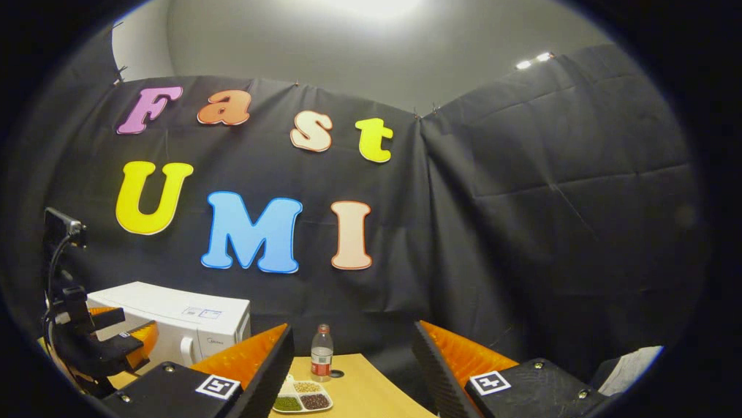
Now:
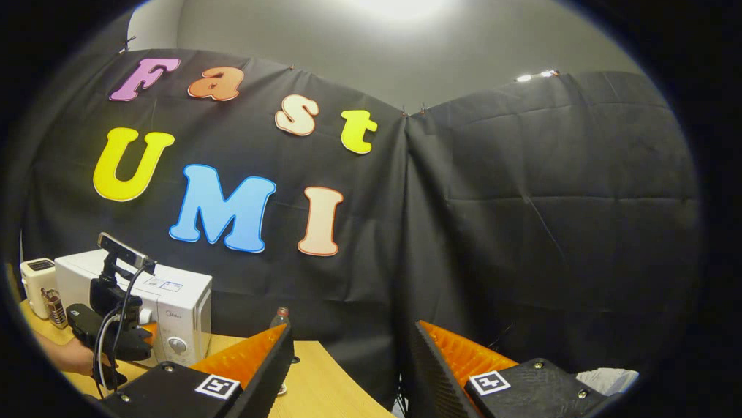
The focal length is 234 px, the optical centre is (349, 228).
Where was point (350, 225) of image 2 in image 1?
[381, 235]
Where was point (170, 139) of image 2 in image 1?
[189, 169]
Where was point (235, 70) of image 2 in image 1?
[241, 93]
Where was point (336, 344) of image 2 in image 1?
[379, 355]
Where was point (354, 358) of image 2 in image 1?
[398, 367]
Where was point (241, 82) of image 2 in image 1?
[250, 104]
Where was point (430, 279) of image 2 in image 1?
[468, 280]
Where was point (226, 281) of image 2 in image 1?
[264, 304]
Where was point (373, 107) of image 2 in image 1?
[385, 114]
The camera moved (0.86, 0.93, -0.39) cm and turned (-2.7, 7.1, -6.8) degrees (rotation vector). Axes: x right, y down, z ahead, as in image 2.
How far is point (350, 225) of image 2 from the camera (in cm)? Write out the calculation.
Same point in image 1: (381, 235)
Lens distortion: small
Without the rotation = (381, 235) rotated by (2.7, -7.1, 6.8) degrees = (351, 226)
Shift in x = 351 - 350 = 1 px, too small to triangulate
Estimated depth: about 94.2 cm
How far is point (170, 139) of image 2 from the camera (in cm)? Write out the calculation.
Same point in image 1: (189, 169)
Lens distortion: too large to triangulate
Estimated depth: about 59.9 cm
